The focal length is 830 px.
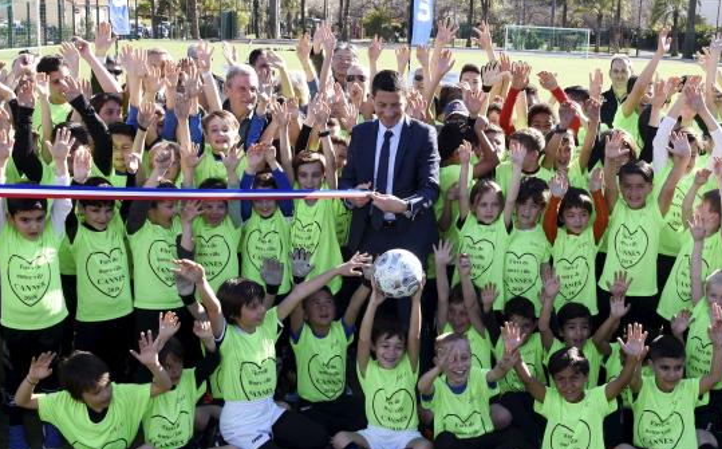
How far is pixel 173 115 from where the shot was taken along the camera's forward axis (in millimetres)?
6775

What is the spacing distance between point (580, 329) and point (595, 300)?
1.54 ft

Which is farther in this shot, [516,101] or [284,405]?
[516,101]

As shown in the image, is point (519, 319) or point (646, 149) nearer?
point (519, 319)

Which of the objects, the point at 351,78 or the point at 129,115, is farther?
the point at 351,78

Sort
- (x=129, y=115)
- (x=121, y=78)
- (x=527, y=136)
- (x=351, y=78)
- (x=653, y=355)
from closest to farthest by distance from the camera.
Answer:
(x=653, y=355), (x=527, y=136), (x=129, y=115), (x=351, y=78), (x=121, y=78)

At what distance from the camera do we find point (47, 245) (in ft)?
16.3

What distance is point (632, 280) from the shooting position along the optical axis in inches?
208

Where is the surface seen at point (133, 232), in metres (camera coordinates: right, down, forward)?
(-1.40, 0.05, 5.30)

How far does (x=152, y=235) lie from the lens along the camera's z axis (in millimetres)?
5246

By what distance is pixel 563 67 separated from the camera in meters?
38.2

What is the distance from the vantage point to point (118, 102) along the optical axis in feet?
22.0

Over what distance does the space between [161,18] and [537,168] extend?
71.7 metres

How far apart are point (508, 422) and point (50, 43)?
4381cm

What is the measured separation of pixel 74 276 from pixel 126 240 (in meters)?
0.46

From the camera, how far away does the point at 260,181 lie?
5.53 meters

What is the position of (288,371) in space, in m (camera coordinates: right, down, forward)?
(-0.48, 0.99, 5.68)

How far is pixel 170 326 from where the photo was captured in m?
4.48

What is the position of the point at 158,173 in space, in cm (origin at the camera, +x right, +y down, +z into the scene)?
(-128, -33, 543)

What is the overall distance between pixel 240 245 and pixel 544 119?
8.38 feet

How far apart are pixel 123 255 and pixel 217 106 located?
80.7 inches

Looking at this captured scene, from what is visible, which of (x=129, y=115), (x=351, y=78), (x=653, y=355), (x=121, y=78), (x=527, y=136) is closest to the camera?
(x=653, y=355)

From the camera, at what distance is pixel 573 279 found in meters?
5.31
